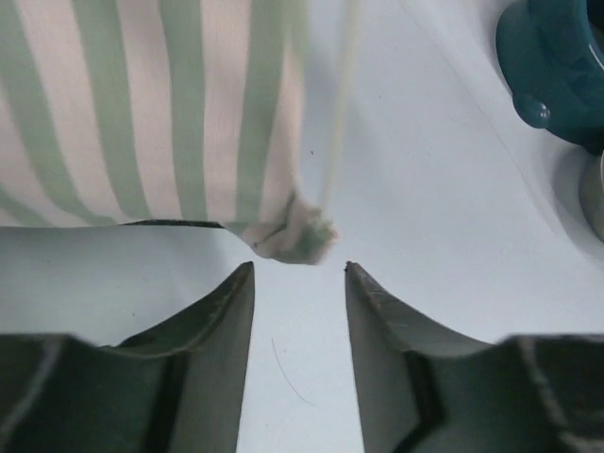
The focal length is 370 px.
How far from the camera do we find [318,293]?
23.1cm

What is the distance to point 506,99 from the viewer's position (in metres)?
0.321

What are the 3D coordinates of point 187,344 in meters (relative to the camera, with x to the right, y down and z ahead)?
(-0.023, 0.022, 0.071)

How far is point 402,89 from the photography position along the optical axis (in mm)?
290

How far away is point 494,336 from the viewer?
25.9 cm

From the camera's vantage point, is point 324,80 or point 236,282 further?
point 324,80

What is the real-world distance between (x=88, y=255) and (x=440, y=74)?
0.293 m

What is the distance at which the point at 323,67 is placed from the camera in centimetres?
27.4

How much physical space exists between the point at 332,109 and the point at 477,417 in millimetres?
249

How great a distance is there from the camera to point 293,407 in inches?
8.30

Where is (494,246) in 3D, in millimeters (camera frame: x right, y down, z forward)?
(143, 13, 277)

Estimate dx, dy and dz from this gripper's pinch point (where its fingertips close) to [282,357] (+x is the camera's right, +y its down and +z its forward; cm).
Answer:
(-1.1, 5.7, 6.6)

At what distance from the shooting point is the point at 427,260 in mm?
258

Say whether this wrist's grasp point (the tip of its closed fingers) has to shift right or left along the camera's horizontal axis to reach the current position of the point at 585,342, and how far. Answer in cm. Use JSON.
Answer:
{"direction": "right", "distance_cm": 2.8}

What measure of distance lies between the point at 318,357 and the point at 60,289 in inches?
5.78

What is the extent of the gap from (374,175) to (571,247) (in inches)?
7.11

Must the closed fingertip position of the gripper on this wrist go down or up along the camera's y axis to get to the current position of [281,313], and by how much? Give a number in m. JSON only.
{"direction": "down", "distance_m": 0.033}

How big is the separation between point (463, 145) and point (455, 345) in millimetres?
261

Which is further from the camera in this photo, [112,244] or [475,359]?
[112,244]

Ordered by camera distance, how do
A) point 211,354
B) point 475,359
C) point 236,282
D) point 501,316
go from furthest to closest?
point 501,316, point 236,282, point 211,354, point 475,359

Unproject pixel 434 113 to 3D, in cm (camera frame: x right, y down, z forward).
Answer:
(10.3, -9.2, 29.3)

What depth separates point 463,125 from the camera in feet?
0.982

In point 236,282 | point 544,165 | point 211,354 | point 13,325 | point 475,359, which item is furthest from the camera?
point 544,165

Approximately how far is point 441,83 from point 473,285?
166 millimetres

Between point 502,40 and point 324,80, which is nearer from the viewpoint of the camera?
point 324,80

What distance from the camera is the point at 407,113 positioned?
0.286 m

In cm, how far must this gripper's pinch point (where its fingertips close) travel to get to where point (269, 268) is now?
7.9
